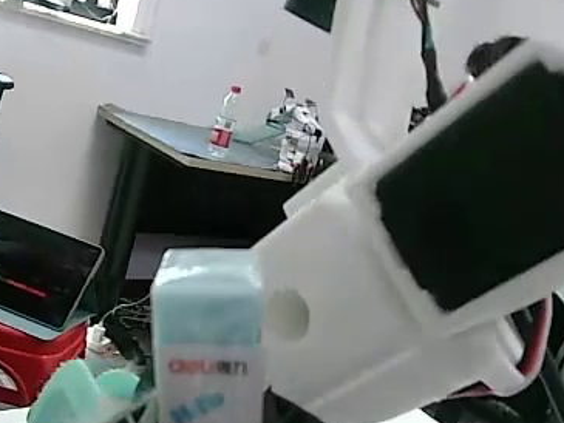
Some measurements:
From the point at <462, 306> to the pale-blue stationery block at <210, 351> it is 4 cm.
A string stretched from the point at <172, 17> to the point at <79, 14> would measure 29 cm.
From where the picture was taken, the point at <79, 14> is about 210 cm away.
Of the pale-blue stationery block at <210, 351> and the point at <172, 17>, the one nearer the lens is the pale-blue stationery block at <210, 351>.
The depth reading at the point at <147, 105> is 224 cm.
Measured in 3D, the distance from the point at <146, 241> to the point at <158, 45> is 62 cm.
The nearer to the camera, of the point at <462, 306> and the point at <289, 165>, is the point at <462, 306>.
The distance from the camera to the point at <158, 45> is 221 cm.
